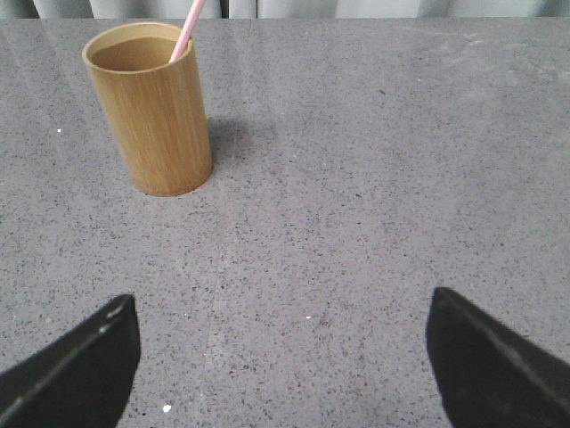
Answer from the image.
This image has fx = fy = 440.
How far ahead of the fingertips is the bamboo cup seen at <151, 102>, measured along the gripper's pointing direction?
0.237 meters from the fingertips.
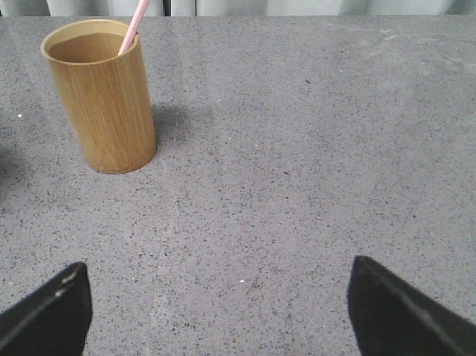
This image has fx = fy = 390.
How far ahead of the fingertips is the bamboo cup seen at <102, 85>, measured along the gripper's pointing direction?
0.236 meters from the fingertips.
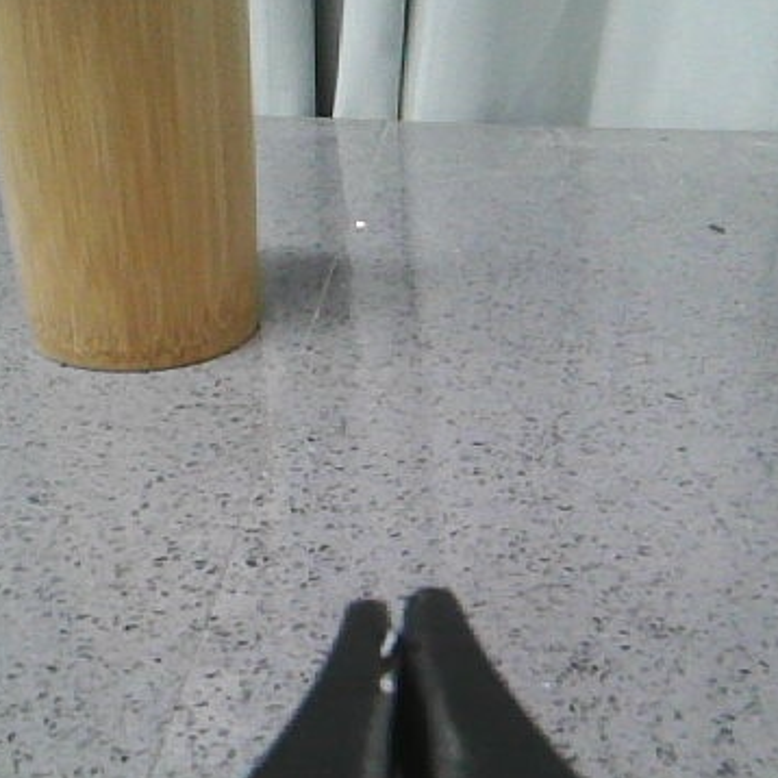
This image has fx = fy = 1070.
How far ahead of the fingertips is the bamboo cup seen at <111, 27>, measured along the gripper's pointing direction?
0.213 meters from the fingertips.
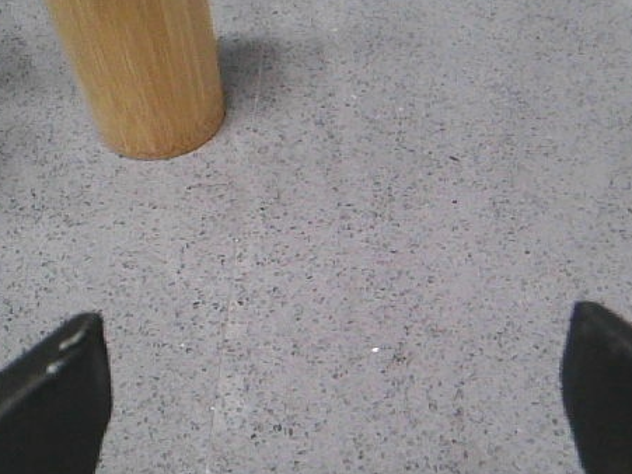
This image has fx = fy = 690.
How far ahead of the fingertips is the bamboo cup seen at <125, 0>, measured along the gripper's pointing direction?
0.234 meters from the fingertips.
